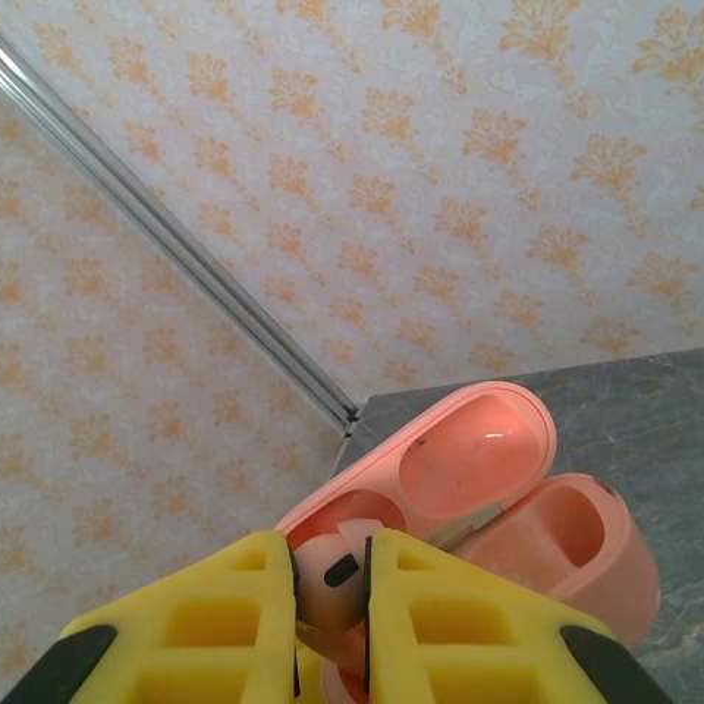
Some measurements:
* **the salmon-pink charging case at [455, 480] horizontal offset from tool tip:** 2.2 centimetres to the right
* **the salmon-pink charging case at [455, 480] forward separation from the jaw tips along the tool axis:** 1.5 centimetres
